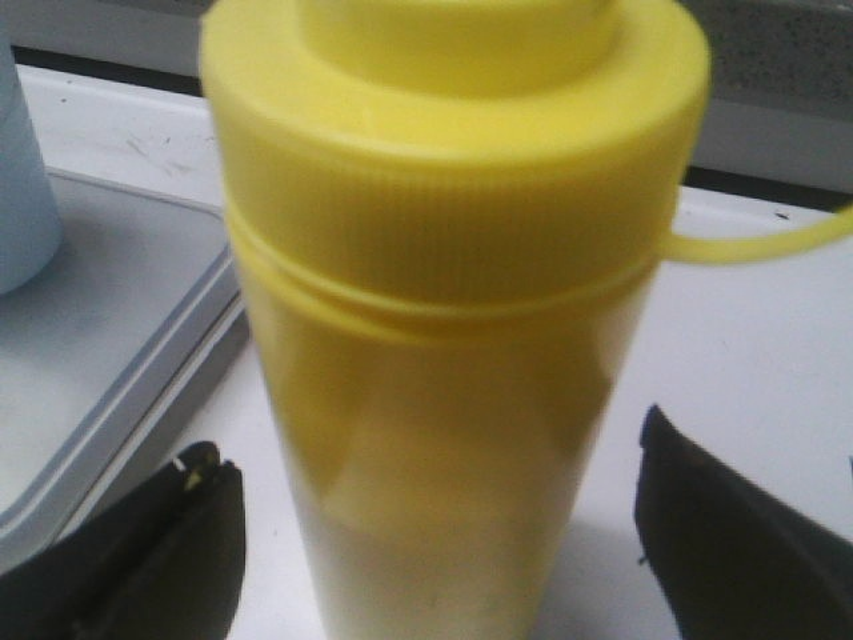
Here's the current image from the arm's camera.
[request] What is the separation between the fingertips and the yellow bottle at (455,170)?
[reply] roughly 2.6 inches
